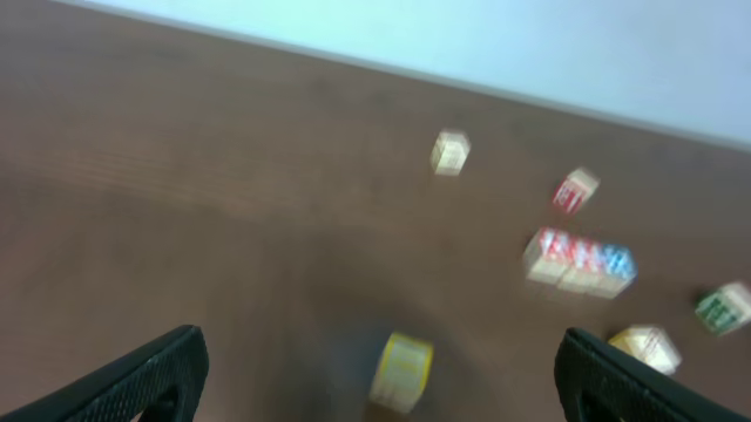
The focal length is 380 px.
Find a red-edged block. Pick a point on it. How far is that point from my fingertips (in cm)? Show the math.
Where the fingertips would meet: at (374, 346), depth ≈ 9.5 cm
Red-edged block: at (577, 188), depth ≈ 42.5 cm
Ahead = object depth − fingertip depth = 42.5 − 9.5 = 33.0 cm
Right of the fingertips ≈ 22.4 cm
Down from the fingertips ≈ -6.0 cm
Total distance = √(ahead² + right² + down²) = √(33.0² + 22.4² + (-6.0)²) = 40.3 cm
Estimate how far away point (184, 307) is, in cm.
27.1
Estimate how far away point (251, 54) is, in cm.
54.4
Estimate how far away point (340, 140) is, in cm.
44.6
